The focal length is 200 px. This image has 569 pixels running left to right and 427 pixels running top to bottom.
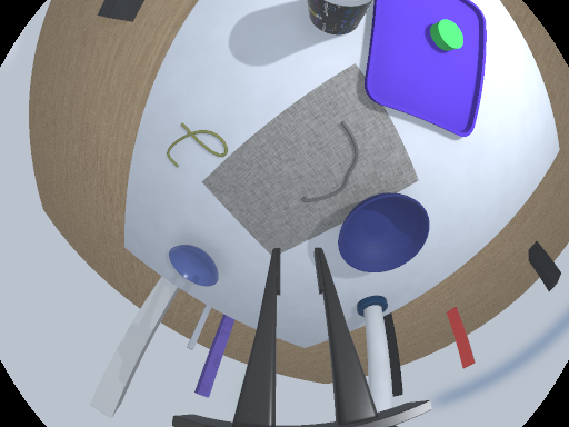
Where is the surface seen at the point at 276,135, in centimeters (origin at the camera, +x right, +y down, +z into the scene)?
(-1.3, -12.2, 29.4)

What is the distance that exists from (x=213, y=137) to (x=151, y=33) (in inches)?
51.70

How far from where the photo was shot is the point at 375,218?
340 mm

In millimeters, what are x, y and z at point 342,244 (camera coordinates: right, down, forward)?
(101, 53, 333)

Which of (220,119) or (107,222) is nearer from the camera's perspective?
(220,119)

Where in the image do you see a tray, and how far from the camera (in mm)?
(425,65), 186 mm

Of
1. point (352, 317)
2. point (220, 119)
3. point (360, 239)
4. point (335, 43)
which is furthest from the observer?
point (352, 317)

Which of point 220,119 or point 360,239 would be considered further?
point 360,239

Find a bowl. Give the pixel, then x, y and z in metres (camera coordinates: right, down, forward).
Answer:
[383,232], at (0.194, 0.038, 0.354)

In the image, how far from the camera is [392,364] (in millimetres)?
1240

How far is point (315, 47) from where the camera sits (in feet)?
0.695

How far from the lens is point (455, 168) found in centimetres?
26.3

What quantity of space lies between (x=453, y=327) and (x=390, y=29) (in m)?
2.801

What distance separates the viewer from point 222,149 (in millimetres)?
318

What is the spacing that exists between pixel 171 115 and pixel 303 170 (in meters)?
0.263

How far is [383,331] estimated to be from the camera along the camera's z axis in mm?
387

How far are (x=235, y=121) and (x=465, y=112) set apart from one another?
39.3cm

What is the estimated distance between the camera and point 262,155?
1.031 feet

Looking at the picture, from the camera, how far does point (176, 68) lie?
243 millimetres
